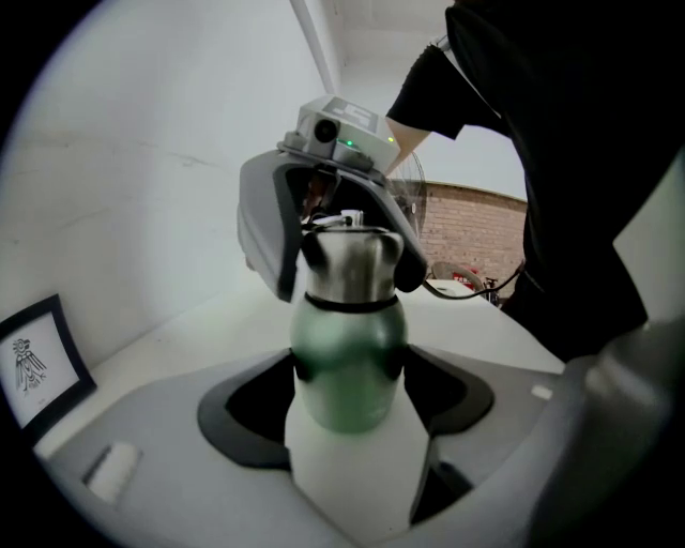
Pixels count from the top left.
the spot at pixel (x=315, y=414) vs the spot at pixel (x=344, y=128) nearer camera:
The spot at pixel (x=315, y=414).
the spot at pixel (x=228, y=187) / the spot at pixel (x=448, y=165) distance:
183.1 centimetres.
camera range to the spot at pixel (x=448, y=165):
124.9 centimetres.
